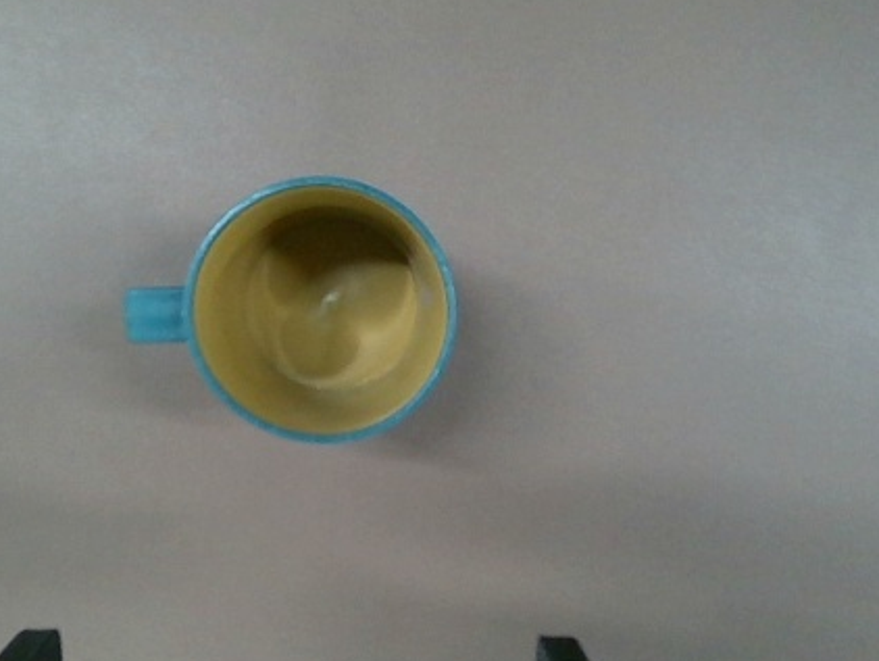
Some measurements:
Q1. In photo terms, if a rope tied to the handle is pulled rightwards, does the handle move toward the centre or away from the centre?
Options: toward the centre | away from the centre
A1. toward the centre

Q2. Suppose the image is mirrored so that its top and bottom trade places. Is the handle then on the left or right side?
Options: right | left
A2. left

